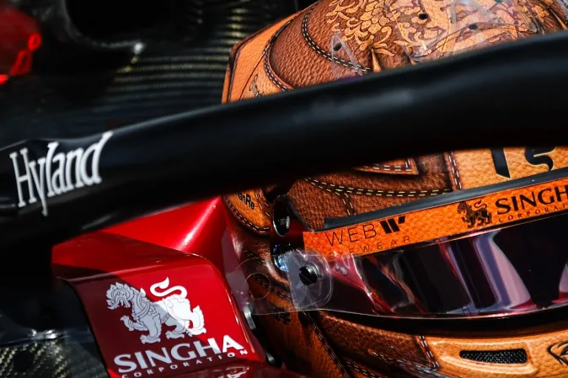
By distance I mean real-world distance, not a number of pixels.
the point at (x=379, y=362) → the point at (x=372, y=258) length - 0.07 metres
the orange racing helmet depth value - 1.19 metres
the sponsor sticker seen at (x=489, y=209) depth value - 1.19 metres
